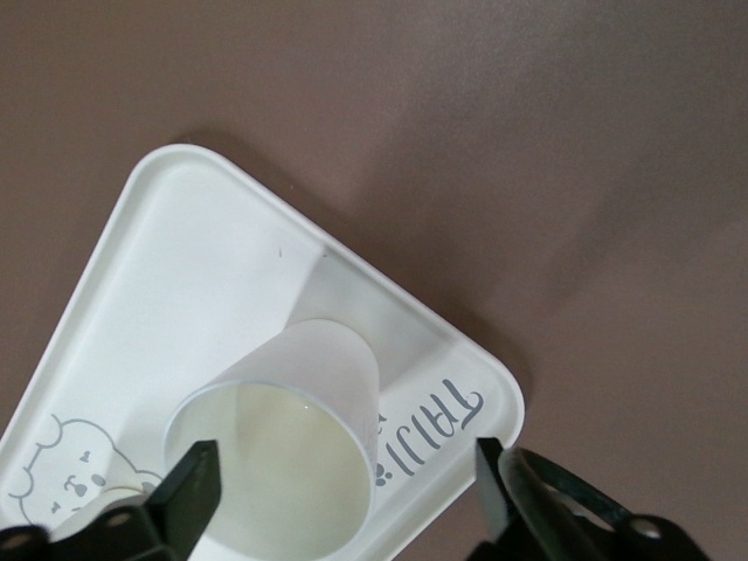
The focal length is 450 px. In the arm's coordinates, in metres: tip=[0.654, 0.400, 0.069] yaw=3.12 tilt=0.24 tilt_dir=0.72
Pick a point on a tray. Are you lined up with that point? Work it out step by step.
Tray: at (203, 263)
Going straight down, the gripper lands at: (369, 385)
Offset right in the image ≈ -0.087 m
Offset up in the image ≈ 0.050 m
Image right, in the arm's axes = (cos(yaw), sin(yaw)) = (cos(3.12), sin(3.12)) = (-1.000, 0.022)
Image up, in the arm's axes = (-sin(yaw), cos(yaw)) = (-0.022, -1.000)
Move = offset right × image right + offset up × image up = -0.087 × (-1.000, 0.022) + 0.050 × (-0.022, -1.000) = (0.086, -0.052) m
New position = tip + move = (0.654, 0.400) + (0.086, -0.052) = (0.740, 0.348) m
Length of the move = √(0.086² + (-0.052)²) = 0.100 m
Lined up (within 0.02 m)? 0.100 ≥ 0.02, so no
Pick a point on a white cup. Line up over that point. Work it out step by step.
White cup: at (292, 414)
Going straight down, the gripper lands at: (369, 385)
Offset right in the image ≈ -0.041 m
Offset up in the image ≈ -0.023 m
Image right, in the arm's axes = (cos(yaw), sin(yaw)) = (cos(3.12), sin(3.12)) = (-1.000, 0.022)
Image up, in the arm's axes = (-sin(yaw), cos(yaw)) = (-0.022, -1.000)
Move = offset right × image right + offset up × image up = -0.041 × (-1.000, 0.022) + (-0.023) × (-0.022, -1.000) = (0.042, 0.022) m
New position = tip + move = (0.654, 0.400) + (0.042, 0.022) = (0.696, 0.422) m
Length of the move = √(0.042² + 0.022²) = 0.047 m
Lined up already (within 0.02 m)? 0.047 ≥ 0.02, so no
